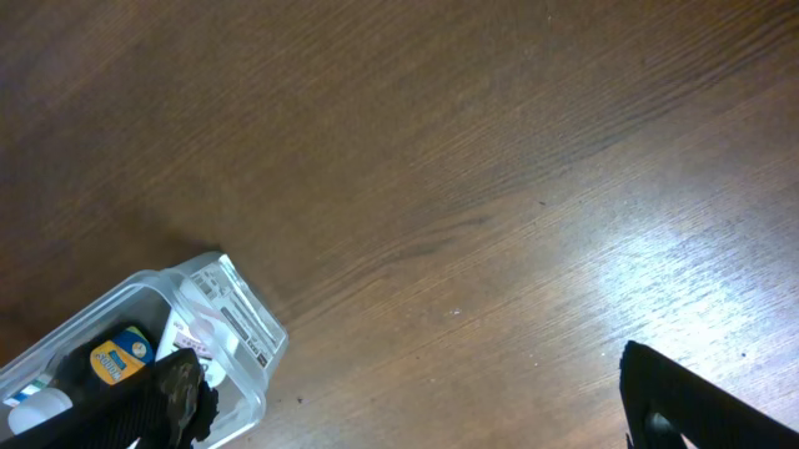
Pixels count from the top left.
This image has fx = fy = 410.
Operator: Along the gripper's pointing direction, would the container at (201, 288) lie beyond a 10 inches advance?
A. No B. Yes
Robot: A
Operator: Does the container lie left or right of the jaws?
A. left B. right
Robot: A
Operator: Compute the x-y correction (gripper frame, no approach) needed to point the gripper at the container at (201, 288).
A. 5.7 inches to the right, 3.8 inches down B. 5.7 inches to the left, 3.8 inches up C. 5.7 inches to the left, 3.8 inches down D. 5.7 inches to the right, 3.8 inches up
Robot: C
